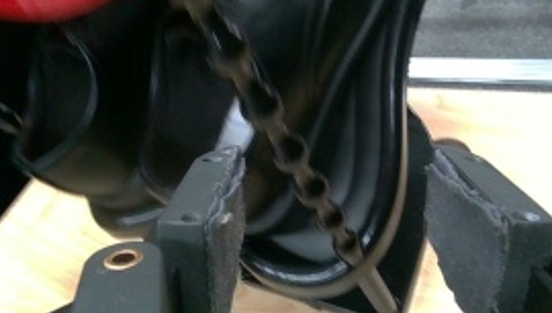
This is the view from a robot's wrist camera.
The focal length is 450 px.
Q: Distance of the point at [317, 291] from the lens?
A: About 26.2 cm
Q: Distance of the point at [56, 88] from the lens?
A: About 31.3 cm
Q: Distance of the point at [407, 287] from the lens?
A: About 32.7 cm
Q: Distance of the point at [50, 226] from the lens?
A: About 57.6 cm
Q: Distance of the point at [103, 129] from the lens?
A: About 29.6 cm
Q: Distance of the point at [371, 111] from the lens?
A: About 26.9 cm
